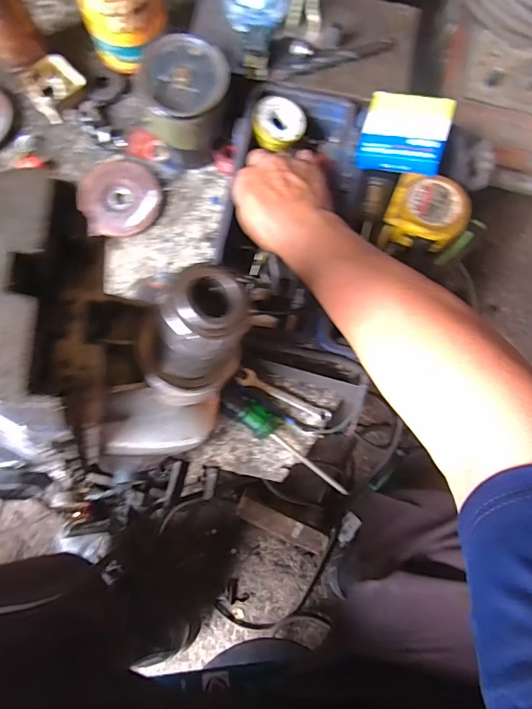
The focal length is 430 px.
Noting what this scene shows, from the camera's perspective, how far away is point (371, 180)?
0.455 metres

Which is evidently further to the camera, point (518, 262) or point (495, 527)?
point (518, 262)

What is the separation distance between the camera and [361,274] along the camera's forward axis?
33.1cm

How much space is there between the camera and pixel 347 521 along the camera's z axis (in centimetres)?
74.8

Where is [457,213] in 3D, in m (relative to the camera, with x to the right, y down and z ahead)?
(0.186, -0.137, 0.414)

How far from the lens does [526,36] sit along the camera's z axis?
523 mm

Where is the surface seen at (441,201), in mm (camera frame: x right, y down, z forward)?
(172, -150, 418)

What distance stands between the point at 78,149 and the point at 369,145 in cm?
34.4

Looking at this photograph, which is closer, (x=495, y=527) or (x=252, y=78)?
(x=495, y=527)

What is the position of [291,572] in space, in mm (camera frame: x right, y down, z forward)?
(44, 378, 739)

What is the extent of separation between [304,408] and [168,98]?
345mm

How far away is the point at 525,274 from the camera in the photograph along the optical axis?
80.3 centimetres

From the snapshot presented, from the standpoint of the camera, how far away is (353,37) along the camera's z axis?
0.458m

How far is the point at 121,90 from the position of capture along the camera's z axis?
51.6 cm

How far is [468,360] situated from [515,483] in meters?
0.075

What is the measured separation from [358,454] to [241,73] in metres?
0.605

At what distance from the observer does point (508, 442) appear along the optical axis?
0.820ft

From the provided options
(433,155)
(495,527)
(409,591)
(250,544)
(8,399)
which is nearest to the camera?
(8,399)

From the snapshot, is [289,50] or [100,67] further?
[100,67]

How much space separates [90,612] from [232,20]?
684 mm

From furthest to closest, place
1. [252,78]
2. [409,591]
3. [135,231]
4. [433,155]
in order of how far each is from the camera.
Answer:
[135,231] → [252,78] → [433,155] → [409,591]

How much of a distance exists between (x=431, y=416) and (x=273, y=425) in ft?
0.705

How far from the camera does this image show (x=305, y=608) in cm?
73.1
